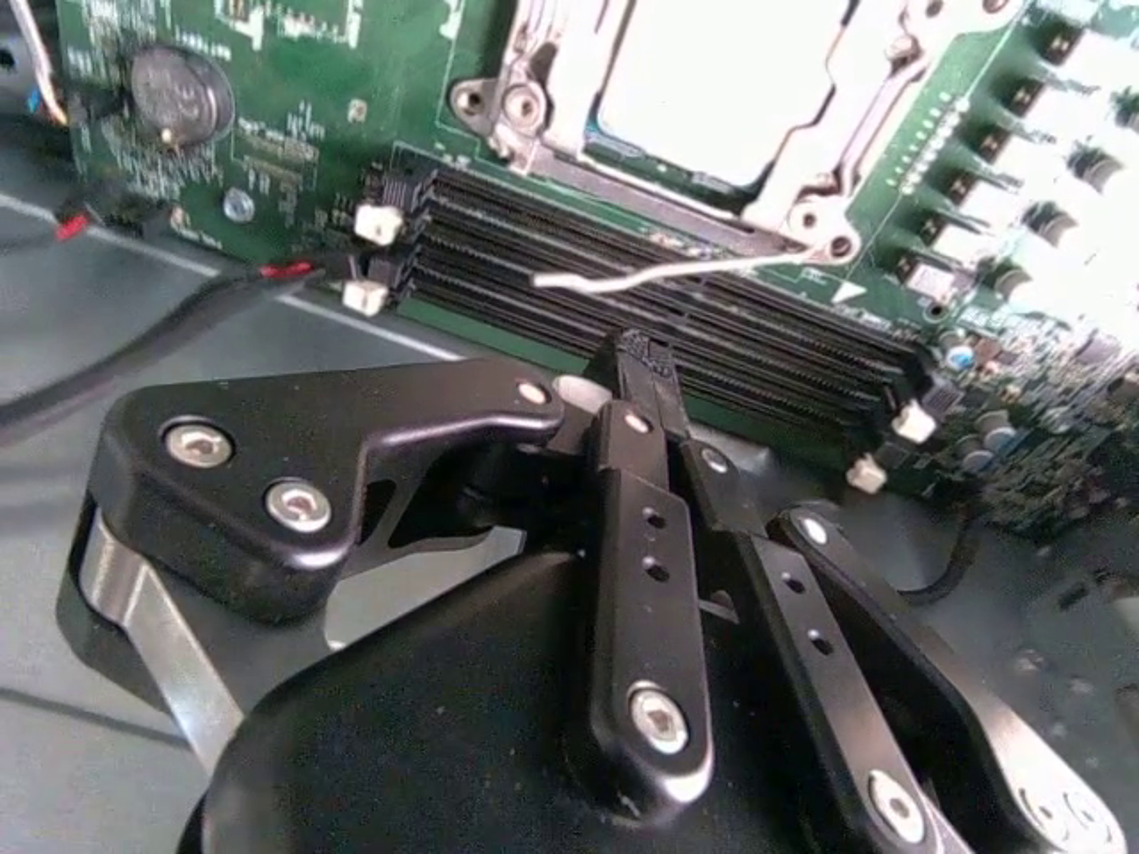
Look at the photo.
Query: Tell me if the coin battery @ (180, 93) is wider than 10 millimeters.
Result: yes
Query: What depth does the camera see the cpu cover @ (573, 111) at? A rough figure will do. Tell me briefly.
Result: 153 millimeters or so.
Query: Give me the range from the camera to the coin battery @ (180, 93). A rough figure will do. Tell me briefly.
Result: 162 millimeters from the camera.
